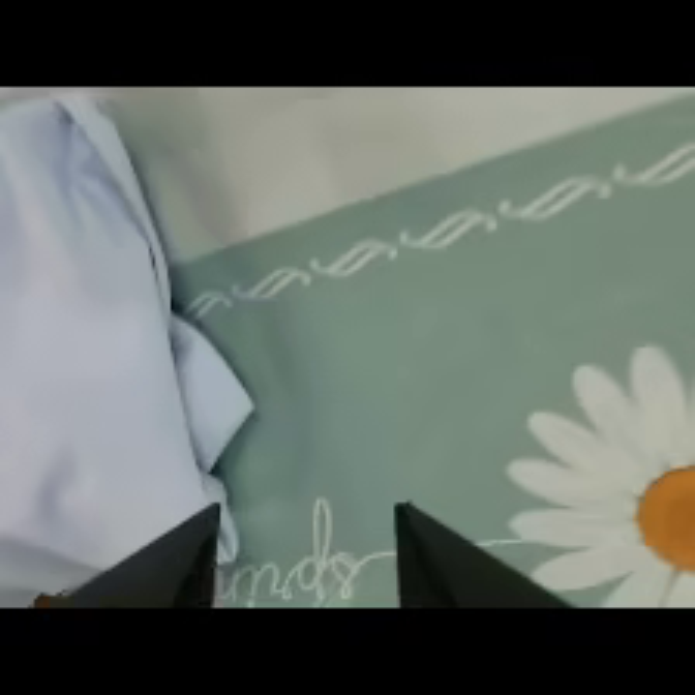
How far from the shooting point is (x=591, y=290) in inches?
9.31

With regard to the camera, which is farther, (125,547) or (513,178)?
(125,547)

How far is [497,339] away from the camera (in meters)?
0.253

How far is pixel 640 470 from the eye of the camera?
0.242 meters

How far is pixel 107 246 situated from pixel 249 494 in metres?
0.124

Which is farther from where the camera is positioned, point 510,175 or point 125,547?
point 125,547

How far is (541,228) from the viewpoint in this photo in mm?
239

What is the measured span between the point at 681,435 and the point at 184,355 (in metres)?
0.187

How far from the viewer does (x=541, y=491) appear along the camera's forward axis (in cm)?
25.8

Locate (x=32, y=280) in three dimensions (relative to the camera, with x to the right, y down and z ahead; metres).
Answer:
(-0.119, -0.047, 0.315)

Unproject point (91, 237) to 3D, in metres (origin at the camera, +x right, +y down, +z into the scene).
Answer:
(-0.091, -0.065, 0.308)

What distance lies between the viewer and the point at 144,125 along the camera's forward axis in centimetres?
28.7

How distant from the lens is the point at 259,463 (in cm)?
30.7

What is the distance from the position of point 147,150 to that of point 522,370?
17.2 cm

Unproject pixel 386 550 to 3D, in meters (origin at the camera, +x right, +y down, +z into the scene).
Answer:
(0.034, 0.067, 0.290)

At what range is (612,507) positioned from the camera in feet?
0.813

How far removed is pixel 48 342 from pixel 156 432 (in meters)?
0.065

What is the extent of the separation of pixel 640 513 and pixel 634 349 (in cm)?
5.7

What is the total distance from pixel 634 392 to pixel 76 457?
9.21 inches

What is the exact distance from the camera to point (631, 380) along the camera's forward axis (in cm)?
23.7
